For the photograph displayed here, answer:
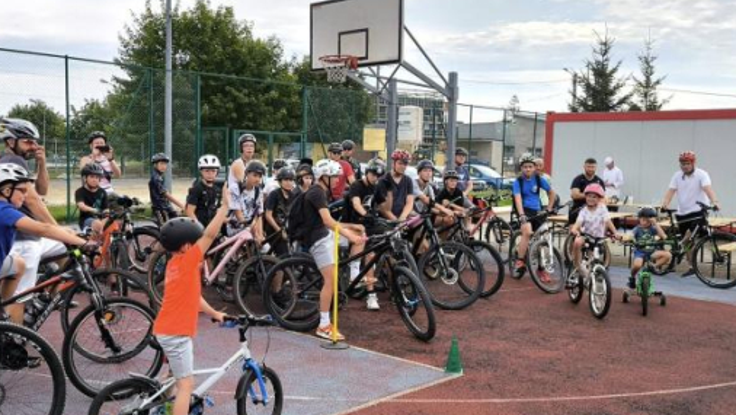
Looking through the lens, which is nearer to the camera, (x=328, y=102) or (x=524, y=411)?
(x=524, y=411)

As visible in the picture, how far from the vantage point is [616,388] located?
226 inches

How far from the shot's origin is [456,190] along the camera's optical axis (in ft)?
33.1

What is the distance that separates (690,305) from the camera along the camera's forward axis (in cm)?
911

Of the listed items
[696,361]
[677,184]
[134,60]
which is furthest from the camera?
[134,60]

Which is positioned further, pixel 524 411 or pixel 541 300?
pixel 541 300

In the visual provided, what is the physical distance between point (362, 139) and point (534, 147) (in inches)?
255

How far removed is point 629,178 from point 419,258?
9.45 m

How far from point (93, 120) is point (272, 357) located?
12.2 metres

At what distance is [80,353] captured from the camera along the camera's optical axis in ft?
16.6

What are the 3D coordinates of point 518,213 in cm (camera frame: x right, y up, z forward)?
(214, -8, 1042)

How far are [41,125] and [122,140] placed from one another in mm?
2003

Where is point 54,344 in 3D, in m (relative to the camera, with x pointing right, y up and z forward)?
(-2.72, -1.19, 6.13)

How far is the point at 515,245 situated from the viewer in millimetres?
11933

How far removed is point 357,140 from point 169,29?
7.44m

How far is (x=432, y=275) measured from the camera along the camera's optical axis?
862 cm

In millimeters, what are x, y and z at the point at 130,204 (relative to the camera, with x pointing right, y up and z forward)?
(-2675, 33, 7971)

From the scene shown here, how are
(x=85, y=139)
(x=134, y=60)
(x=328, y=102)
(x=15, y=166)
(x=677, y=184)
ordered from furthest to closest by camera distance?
(x=134, y=60)
(x=328, y=102)
(x=85, y=139)
(x=677, y=184)
(x=15, y=166)

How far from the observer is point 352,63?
55.3 ft

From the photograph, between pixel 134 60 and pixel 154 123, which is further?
pixel 134 60

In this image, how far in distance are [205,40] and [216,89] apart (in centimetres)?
513

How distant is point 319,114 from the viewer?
69.8 feet

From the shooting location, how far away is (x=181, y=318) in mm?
3993
